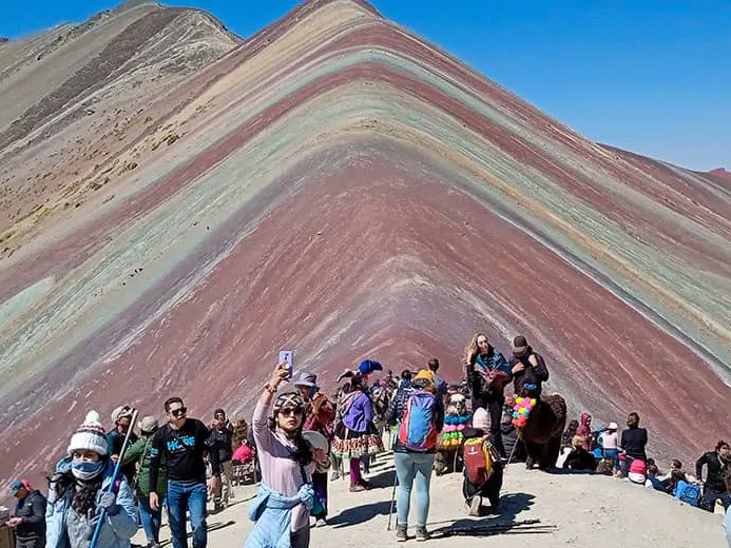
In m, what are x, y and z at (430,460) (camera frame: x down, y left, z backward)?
(1.63, -0.57, -8.52)

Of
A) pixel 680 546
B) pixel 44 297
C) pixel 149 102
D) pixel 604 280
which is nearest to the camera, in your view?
pixel 680 546

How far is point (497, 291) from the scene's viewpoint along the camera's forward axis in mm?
19473

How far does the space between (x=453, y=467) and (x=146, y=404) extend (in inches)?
390

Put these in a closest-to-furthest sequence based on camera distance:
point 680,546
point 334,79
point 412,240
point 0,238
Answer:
point 680,546
point 412,240
point 334,79
point 0,238

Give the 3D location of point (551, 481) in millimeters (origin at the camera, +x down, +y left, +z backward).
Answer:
(2157, -1933, -10167)

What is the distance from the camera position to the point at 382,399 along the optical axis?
45.6 ft

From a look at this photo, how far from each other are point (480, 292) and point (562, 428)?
8459mm

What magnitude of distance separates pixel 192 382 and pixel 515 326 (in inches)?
251

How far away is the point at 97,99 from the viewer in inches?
2816

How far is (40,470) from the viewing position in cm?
1865

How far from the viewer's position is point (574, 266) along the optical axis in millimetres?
23618

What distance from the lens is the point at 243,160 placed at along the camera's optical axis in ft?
104

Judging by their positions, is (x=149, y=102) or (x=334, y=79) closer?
(x=334, y=79)

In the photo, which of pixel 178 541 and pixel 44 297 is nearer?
pixel 178 541

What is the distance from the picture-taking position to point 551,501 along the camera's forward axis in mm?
9464

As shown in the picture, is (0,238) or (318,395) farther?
(0,238)

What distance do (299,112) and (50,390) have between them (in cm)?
1460

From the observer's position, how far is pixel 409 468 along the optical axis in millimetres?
8493

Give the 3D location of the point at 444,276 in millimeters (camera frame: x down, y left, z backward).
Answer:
(51, -1536, -18956)

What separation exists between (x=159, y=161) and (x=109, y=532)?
36.4 meters

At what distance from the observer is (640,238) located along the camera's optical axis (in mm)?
35141

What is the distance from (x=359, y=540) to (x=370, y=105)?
76.2ft
